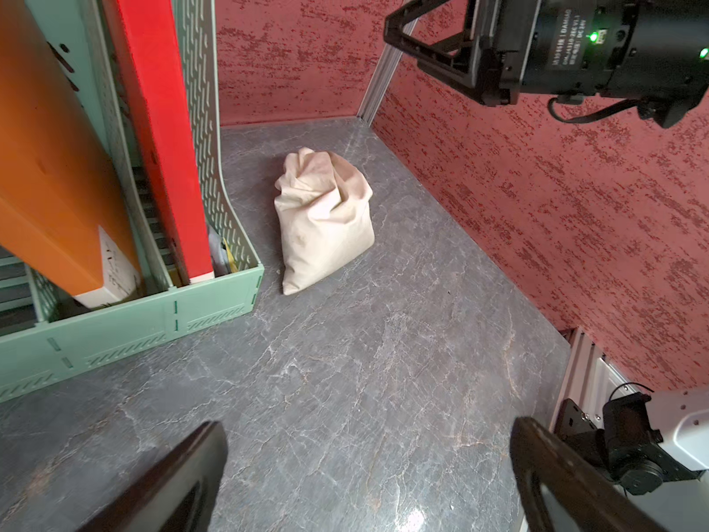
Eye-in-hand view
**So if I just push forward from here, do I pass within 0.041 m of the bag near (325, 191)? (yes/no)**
No

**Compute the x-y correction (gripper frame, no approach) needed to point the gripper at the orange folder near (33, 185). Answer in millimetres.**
Left by 199 mm, up by 47 mm

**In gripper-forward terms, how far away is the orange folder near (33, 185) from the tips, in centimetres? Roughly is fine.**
12 cm

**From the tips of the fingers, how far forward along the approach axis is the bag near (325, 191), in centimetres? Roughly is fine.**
34 cm

